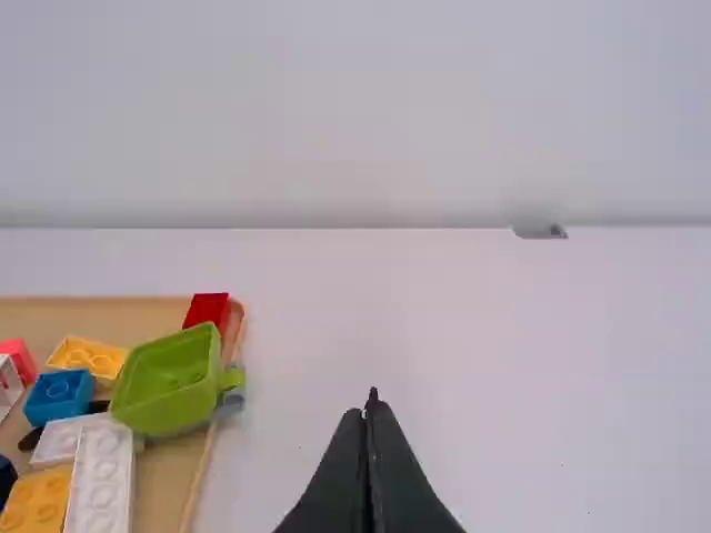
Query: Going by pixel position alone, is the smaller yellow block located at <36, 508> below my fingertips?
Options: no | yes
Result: yes
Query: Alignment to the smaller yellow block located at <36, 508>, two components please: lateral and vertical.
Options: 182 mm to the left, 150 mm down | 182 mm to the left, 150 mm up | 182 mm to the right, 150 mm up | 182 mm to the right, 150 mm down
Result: 182 mm to the left, 150 mm down
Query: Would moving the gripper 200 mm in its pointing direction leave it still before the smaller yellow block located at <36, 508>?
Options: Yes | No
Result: No
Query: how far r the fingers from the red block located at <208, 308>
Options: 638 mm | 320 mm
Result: 320 mm
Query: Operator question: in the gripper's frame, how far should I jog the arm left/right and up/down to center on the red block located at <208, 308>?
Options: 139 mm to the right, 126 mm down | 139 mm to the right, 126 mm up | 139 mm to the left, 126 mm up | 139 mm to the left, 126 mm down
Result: 139 mm to the left, 126 mm down
